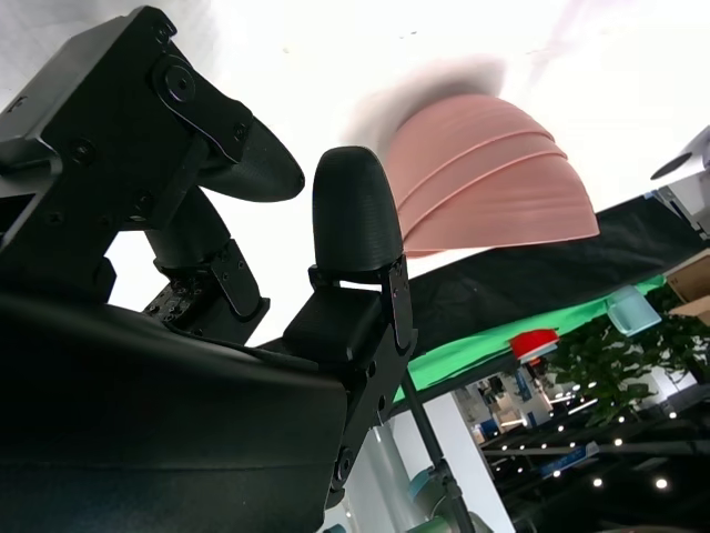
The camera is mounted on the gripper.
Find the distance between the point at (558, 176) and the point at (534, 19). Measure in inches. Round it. Straight line: 4 inches.
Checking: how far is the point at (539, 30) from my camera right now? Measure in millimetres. The depth is 266 millimetres.
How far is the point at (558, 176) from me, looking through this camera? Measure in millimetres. That's 258 millimetres.
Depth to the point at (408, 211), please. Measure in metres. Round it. The camera is 0.28 metres from the point at (408, 211).
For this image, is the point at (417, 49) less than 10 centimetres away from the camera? no
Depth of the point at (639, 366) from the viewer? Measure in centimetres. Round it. It's roughly 358 centimetres from the lens.
